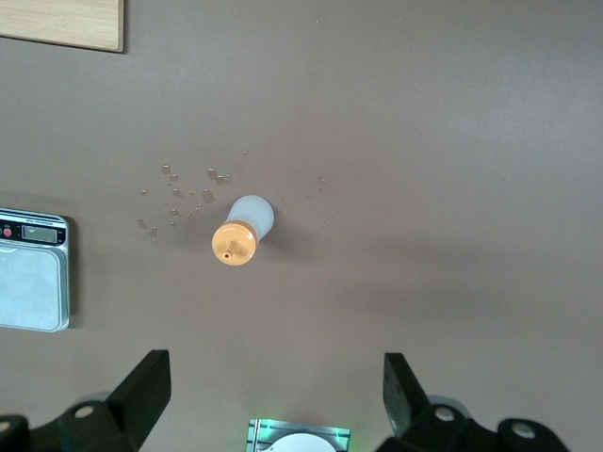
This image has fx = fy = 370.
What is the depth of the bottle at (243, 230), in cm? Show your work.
Physical size ≈ 4.8 cm
Edges: (226, 219), (258, 240)
Size in pixels = √((258 − 226)² + (240 − 219)²) = 38 px
Depth = focal length × physical size ÷ size in pixels = 370 × 4.8 ÷ 38 = 46.7 cm
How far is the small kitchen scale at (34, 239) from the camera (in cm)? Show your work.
Physical size ≈ 19.6 cm
Edges: (34, 213), (34, 330)
Size in pixels = 330 − 213 = 117 px
Depth = focal length × physical size ÷ size in pixels = 370 × 19.6 ÷ 117 = 62.0 cm
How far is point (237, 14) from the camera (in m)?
0.521
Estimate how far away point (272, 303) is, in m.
0.631
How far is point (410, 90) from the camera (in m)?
0.547
